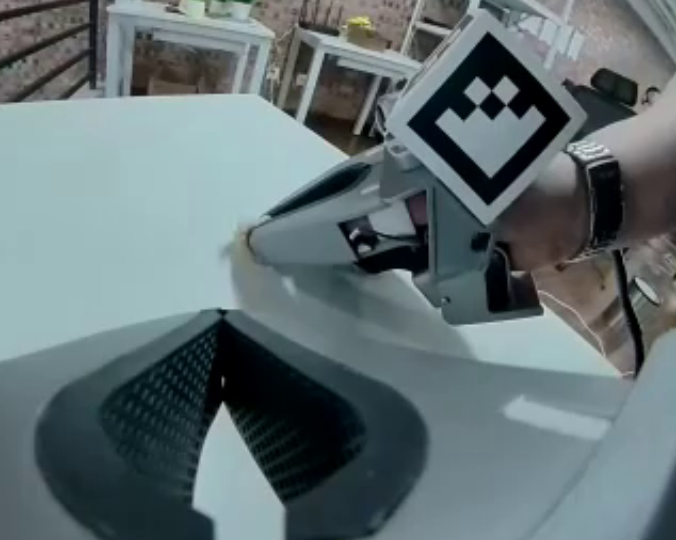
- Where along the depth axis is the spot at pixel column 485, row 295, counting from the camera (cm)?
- 20.1 centimetres or so.
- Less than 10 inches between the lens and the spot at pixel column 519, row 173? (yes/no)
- Yes
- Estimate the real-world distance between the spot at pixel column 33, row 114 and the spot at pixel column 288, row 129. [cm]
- Best guess: 34.2 centimetres.
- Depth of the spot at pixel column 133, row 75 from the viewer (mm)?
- Approximately 1628 millimetres.
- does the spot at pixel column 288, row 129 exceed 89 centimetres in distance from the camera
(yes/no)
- No
